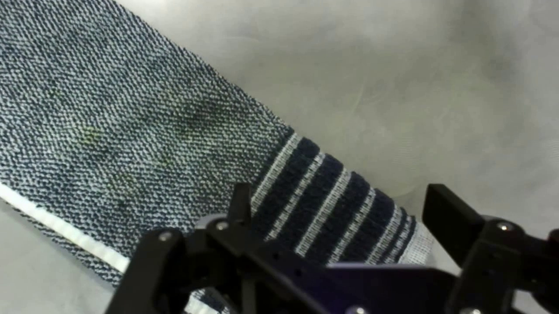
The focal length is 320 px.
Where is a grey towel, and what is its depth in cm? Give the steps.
Position in the image: (134, 135)
Opposite edges: (103, 279), (242, 91)
Size in the image = √((242 − 103)² + (279 − 91)²) = 234 px
True size ≈ 13.9 cm
Distance = focal length × true size ÷ size in the image = 320 × 13.9 ÷ 234 = 19.0 cm
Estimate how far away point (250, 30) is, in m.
0.238
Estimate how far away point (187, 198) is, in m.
0.194
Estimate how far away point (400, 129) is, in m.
0.232
